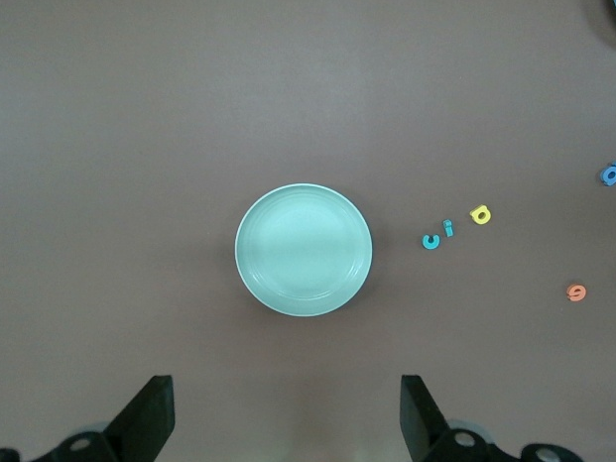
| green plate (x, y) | column 304, row 251 |
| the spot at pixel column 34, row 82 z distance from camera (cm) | 54.0 |
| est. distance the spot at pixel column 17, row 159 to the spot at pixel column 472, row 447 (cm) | 67.6 |
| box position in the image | not in frame |
